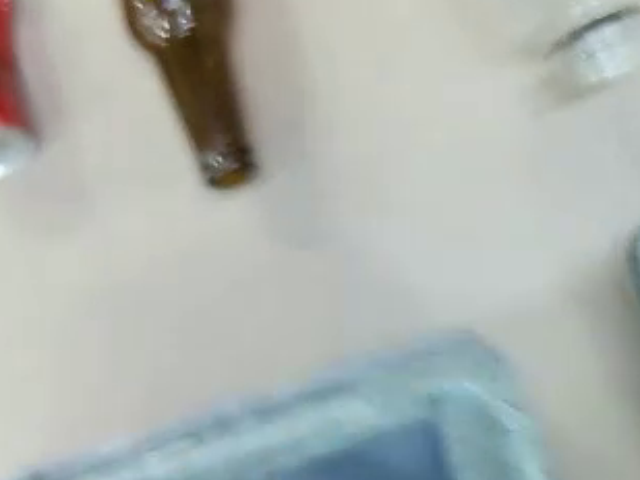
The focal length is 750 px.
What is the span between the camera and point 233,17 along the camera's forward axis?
378mm

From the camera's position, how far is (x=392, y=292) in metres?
0.345

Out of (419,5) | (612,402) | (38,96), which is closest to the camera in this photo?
(612,402)

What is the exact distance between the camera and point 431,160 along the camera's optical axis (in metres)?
0.348

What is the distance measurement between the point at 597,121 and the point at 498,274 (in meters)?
0.087

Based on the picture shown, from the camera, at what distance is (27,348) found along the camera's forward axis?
0.382 meters

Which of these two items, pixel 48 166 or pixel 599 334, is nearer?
pixel 599 334

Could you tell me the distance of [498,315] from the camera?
334 millimetres

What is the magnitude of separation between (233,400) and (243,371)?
15 millimetres

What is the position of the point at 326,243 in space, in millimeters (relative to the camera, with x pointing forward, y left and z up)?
(354, -3, -1)

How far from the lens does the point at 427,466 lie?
0.323 meters

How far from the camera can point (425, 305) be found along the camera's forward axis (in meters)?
0.341

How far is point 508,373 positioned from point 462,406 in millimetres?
32

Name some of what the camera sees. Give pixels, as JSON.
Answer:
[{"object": "brown glass bottle", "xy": [177, 7]}]

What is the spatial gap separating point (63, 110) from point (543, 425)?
0.297 metres

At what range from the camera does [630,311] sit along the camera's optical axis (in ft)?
1.056

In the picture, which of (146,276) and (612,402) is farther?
(146,276)

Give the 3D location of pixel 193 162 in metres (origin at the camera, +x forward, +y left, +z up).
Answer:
(0.373, 0.064, 0.039)
